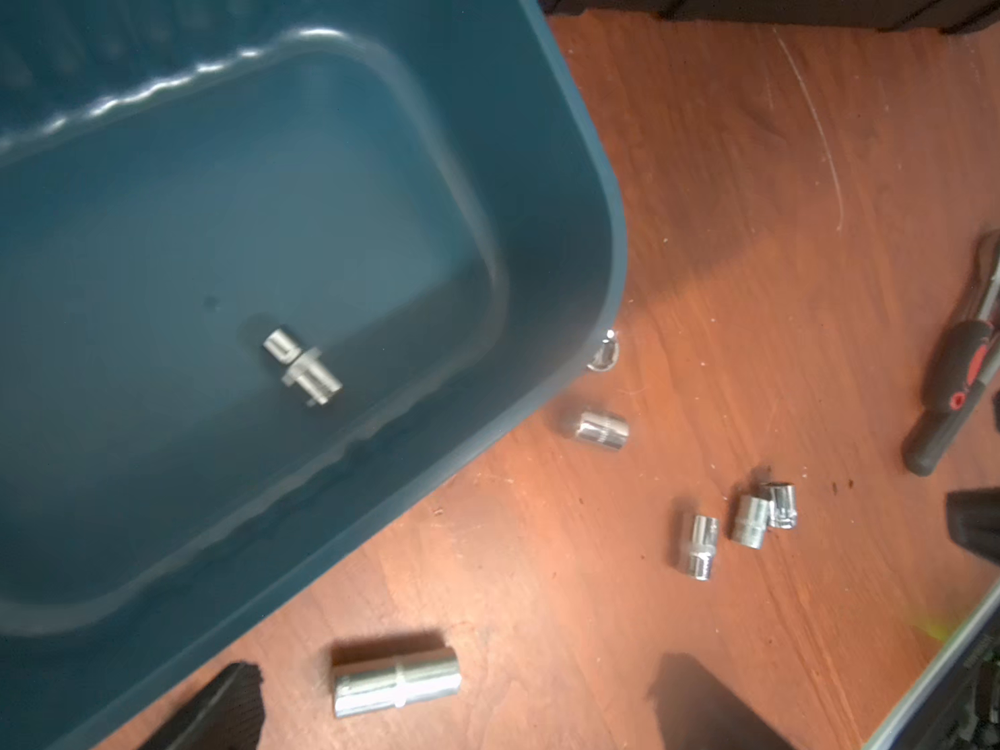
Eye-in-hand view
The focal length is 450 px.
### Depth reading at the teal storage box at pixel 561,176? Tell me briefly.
The distance from the camera to the teal storage box at pixel 561,176 is 15.3 cm.

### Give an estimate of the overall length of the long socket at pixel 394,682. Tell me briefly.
The object referred to as the long socket at pixel 394,682 is roughly 4.8 cm long.

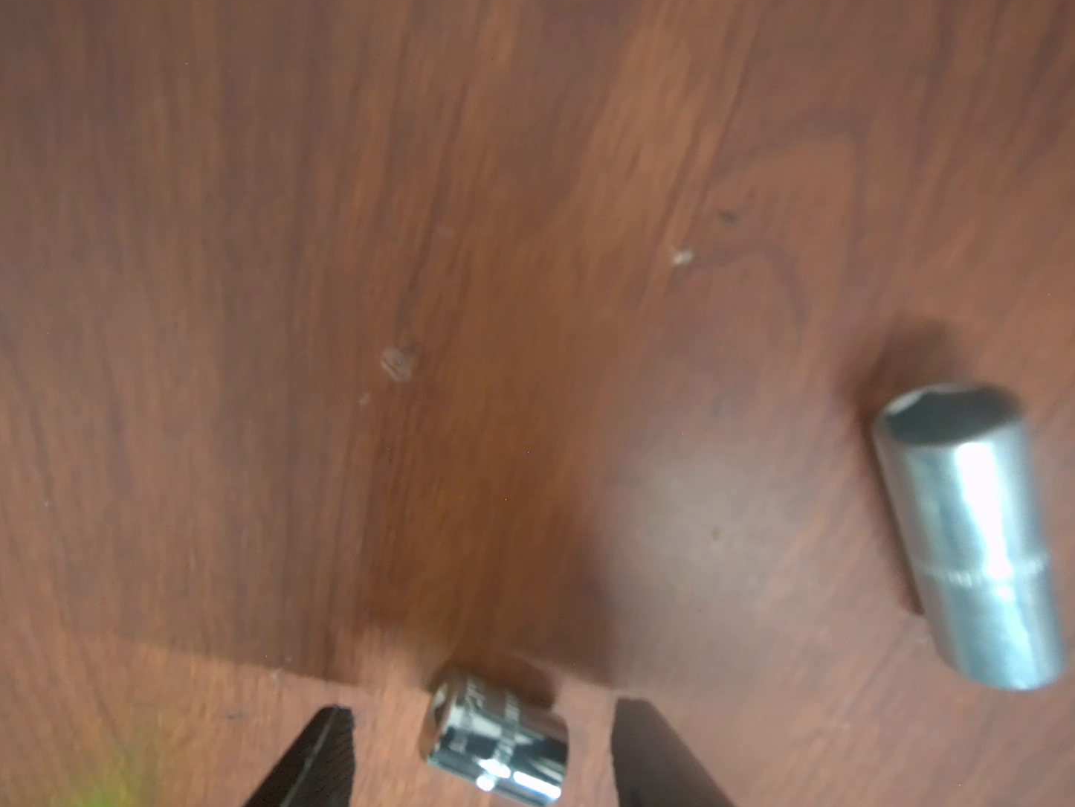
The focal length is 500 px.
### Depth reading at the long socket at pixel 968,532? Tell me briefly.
The distance from the camera to the long socket at pixel 968,532 is 7.4 cm.

